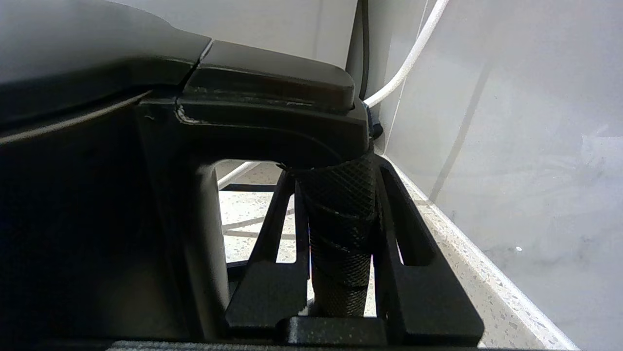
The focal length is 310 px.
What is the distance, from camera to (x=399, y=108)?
328mm

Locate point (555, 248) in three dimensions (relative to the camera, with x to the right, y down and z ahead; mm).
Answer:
(153, 43, 197)

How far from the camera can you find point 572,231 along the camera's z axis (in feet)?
0.614

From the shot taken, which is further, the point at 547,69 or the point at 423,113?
the point at 423,113

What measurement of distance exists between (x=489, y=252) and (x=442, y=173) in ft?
0.252

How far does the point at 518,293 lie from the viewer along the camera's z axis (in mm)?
220

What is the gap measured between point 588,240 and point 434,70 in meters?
0.173

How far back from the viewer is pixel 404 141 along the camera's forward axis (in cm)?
32.9

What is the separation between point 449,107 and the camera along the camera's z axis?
10.58 inches

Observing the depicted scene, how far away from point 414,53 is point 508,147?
9.5 cm

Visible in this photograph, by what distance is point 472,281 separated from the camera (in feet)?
0.792

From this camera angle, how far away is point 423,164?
30.6 centimetres

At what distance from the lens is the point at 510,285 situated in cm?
22.5

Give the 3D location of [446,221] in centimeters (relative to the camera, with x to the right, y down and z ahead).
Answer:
(11.9, 3.6, 28.0)

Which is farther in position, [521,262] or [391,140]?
[391,140]

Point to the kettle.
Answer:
[97,195]

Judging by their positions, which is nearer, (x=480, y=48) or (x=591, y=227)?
(x=591, y=227)

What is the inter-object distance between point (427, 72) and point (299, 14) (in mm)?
136
